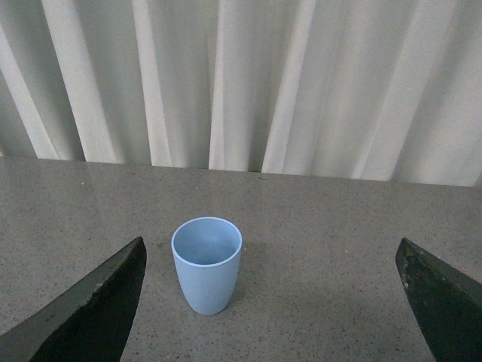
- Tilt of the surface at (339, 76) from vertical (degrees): 2 degrees
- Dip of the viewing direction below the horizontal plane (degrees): 31 degrees
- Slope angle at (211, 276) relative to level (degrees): 82 degrees
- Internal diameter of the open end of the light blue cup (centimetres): 7.5 cm
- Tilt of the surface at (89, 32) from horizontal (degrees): 89 degrees
